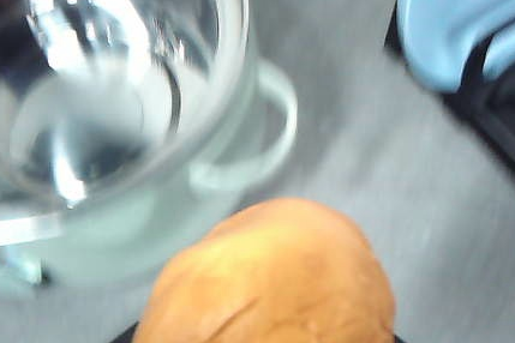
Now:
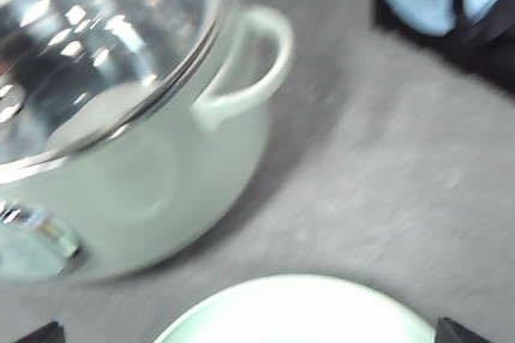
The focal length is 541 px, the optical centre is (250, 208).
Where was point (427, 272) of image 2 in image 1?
hidden
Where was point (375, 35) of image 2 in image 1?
[385, 59]
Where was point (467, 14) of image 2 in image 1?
[479, 73]
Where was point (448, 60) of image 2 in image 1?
[448, 105]
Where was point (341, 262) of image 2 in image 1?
hidden
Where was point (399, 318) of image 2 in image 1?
out of view
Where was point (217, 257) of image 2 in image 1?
hidden
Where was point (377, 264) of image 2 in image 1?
hidden
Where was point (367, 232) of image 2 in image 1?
hidden
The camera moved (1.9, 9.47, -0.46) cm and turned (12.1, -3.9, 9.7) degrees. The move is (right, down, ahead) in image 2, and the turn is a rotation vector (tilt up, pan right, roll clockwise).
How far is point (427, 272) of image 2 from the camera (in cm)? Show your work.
Match in image 1: hidden, so can't triangulate
Depth by eye ≈ 33.3 cm
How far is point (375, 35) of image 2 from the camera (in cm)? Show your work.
Match in image 1: (385, 59)
Lens distortion: small
With the camera's turn undone = (385, 59) rotated by (-12.1, 3.9, -9.7) degrees = (402, 152)
Disparity in y = 152 - 35 = 117 px
Pixels from centre = 152 - 208 = -56 px
Depth = (focal length * move down - pixels from centre * move ahead) / disparity = (541 * 9.47 - (-56) * (-0.46)) / 117 = (5123.27 - 25.76) / 117 = 5097.51 / 117 = 43.6 cm
